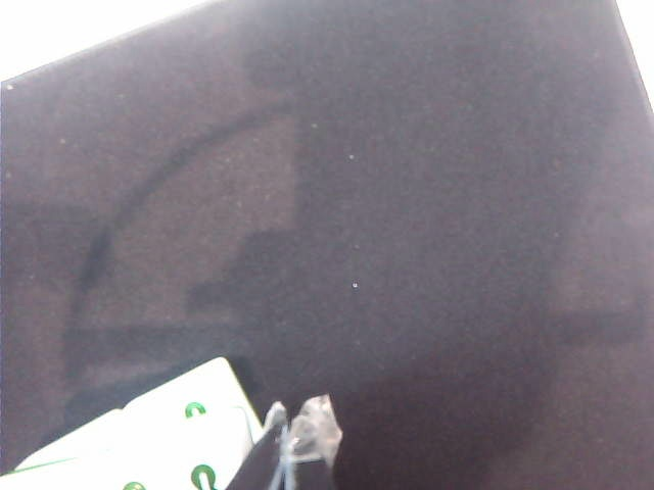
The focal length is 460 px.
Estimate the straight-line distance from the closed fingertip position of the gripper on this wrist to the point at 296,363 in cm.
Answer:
5.4

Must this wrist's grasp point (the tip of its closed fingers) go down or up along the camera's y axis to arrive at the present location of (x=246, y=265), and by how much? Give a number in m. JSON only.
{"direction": "up", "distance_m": 0.032}

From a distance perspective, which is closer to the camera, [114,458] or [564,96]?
[114,458]

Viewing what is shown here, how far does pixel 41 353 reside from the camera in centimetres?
14.3

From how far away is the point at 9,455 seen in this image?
145 mm

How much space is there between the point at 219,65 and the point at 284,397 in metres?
0.105

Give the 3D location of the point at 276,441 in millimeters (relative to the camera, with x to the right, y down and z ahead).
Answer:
(-11, 36, 85)

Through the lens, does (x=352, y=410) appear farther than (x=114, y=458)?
Yes

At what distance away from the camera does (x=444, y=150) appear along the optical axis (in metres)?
0.147

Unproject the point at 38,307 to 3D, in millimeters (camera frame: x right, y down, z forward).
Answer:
(-90, 19, 142)

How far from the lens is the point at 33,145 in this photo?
0.454 ft

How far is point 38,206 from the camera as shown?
0.458 ft

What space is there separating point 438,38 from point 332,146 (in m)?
0.047

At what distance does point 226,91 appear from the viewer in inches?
5.56

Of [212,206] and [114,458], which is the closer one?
[114,458]

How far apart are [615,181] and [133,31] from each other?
0.158 m

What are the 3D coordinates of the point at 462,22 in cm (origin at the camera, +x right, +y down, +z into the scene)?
(3.9, -7.0, 14.5)

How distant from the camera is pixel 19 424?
0.473ft

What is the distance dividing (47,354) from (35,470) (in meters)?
0.035

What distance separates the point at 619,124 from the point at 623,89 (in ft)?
0.037

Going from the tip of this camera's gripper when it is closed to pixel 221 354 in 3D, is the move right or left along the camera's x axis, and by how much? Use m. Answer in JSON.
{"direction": "left", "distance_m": 0.027}

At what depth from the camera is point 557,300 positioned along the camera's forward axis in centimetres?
15.4

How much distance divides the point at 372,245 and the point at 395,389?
0.048 m

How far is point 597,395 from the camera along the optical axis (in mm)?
157

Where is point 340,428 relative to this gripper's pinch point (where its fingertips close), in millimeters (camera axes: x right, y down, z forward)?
(11, 21, 56)
